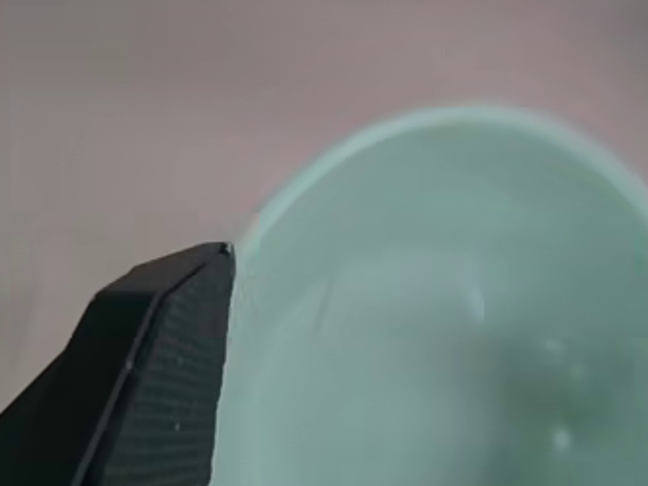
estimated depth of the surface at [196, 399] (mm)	84
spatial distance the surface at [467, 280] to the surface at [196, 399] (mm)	105
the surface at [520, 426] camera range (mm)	175
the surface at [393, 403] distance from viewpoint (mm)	175
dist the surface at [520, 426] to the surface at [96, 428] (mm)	131
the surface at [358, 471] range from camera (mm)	172
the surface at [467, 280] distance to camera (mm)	178
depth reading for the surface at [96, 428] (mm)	63
